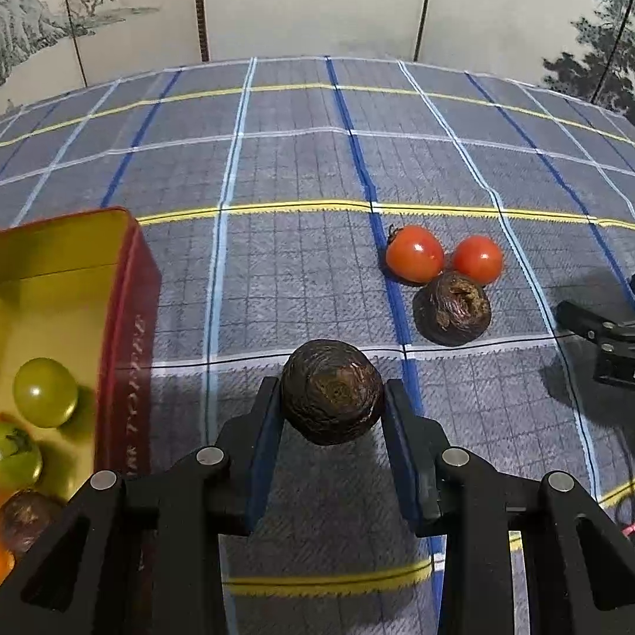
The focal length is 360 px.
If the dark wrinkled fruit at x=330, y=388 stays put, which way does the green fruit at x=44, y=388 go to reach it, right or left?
right

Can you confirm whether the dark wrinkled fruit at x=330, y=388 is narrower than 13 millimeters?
No

